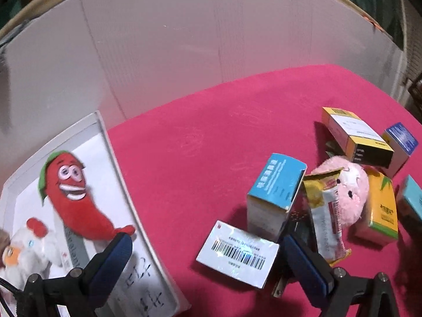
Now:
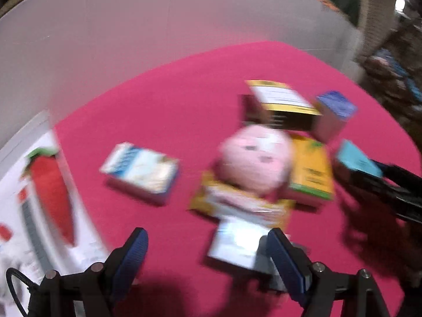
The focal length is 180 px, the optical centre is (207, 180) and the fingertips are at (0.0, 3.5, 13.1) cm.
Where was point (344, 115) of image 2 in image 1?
[408, 150]
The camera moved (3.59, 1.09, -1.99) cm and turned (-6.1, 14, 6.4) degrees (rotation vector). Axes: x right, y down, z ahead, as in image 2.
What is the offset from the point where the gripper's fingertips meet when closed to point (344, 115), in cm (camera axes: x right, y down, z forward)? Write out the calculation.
In image 1: (408, 150)
Lens distortion: too large to triangulate
Estimated depth ≈ 18.7 cm
Right of the camera ≈ 19.3 cm
Down from the camera ≈ -9.2 cm
From the fingertips = (right, down, depth) − fingertips = (19.3, -9.2, 18.7) − (0.0, 3.5, 13.1) = (19.3, -12.7, 5.6) cm
Is that point where the fingertips would close? no
